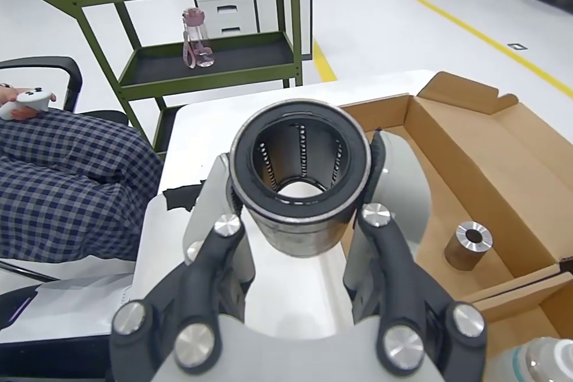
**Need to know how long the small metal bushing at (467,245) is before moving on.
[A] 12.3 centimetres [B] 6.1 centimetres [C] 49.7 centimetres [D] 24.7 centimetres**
[B]

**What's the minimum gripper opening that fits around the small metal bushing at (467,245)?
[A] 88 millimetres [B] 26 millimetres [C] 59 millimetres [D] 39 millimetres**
[D]

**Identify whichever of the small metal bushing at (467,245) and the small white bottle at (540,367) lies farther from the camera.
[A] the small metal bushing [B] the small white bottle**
[A]

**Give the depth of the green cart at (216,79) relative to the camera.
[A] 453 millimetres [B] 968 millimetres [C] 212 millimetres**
[B]

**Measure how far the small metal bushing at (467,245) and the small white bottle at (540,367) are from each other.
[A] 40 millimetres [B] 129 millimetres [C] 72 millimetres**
[B]

